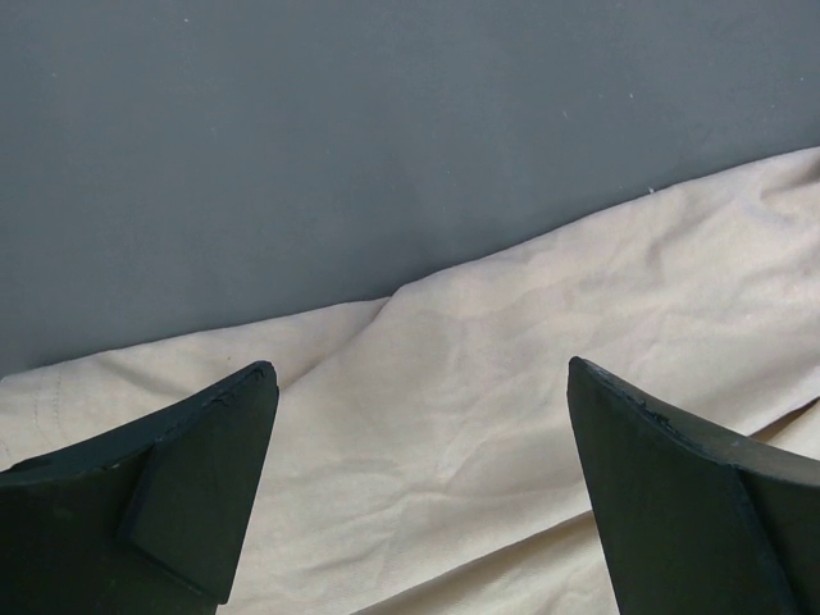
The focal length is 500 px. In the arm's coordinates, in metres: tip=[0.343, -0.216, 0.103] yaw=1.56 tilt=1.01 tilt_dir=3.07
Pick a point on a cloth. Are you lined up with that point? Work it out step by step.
Cloth: pixel (423, 490)
Where the gripper would land if it went straight down: (404, 374)
Error right in the image ≈ 0.009 m
Error up in the image ≈ -0.051 m
Image right, in the arm's axes = (cos(yaw), sin(yaw)) = (cos(1.56), sin(1.56)) = (0.011, 1.000)
Image up, in the arm's axes = (-sin(yaw), cos(yaw)) = (-1.000, 0.011)
Move = error right × image right + error up × image up = 0.009 × (0.011, 1.000) + (-0.051) × (-1.000, 0.011) = (0.051, 0.008) m
New position = tip + move = (0.343, -0.216) + (0.051, 0.008) = (0.394, -0.208) m
Distance to move = √(0.051² + 0.008²) = 0.052 m
Lined up (within 0.02 m)? 0.052 ≥ 0.02, so no
